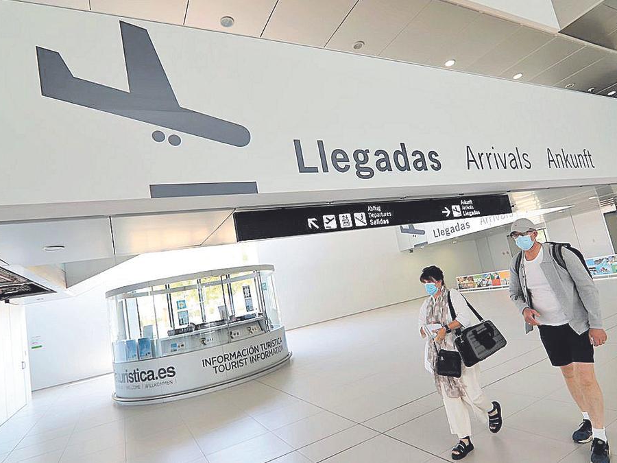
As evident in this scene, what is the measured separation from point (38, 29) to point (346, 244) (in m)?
16.7

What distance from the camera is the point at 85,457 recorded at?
519 cm

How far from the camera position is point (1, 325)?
9021mm

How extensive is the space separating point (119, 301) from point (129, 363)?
1443mm

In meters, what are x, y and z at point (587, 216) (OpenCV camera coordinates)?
(11.26, -0.61, 14.68)

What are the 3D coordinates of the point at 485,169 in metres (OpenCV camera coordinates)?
(2.23, -0.77, 4.64)

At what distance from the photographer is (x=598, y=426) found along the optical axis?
2.61 meters

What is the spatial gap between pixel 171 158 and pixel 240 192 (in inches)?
23.3

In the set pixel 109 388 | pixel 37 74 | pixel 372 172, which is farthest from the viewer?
pixel 109 388

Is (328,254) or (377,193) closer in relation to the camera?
(377,193)

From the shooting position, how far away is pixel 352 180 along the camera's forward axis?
376 centimetres

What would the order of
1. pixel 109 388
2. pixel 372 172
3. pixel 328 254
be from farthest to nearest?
pixel 328 254, pixel 109 388, pixel 372 172

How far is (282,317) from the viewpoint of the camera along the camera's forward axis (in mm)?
16836

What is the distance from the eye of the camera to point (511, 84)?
5.30 meters

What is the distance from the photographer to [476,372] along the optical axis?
327 centimetres

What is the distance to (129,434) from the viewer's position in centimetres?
582

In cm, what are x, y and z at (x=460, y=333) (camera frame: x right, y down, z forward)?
(133, 89, 324)

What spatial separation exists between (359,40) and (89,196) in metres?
5.23

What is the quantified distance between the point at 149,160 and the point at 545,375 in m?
5.10

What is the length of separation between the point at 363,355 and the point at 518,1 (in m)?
7.10

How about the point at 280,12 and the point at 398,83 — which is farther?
the point at 280,12

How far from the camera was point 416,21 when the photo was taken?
19.8 ft
